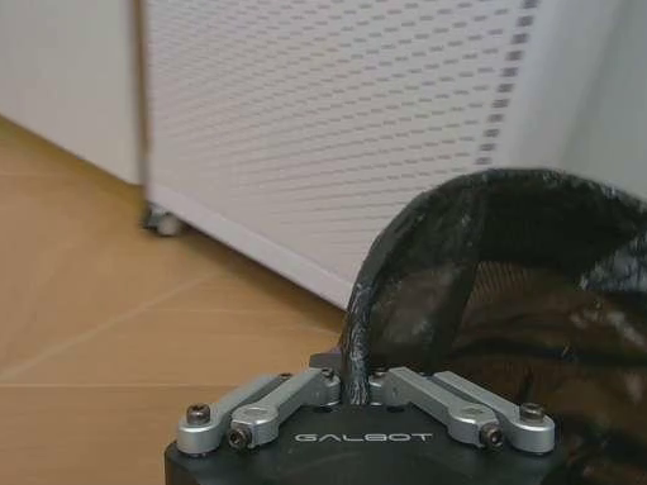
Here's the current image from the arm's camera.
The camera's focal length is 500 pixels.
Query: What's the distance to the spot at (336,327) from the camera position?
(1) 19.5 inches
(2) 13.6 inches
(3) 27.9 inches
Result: 3
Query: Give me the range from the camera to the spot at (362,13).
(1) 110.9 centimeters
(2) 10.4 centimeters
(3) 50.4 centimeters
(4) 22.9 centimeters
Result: 3
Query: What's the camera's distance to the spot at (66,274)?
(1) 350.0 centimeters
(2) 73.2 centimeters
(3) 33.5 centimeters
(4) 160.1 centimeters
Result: 2
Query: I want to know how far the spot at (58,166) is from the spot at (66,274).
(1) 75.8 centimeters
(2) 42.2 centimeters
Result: 2
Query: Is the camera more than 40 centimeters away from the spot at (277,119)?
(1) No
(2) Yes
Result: 2
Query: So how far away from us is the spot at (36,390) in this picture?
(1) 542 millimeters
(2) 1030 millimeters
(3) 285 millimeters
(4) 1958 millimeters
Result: 1
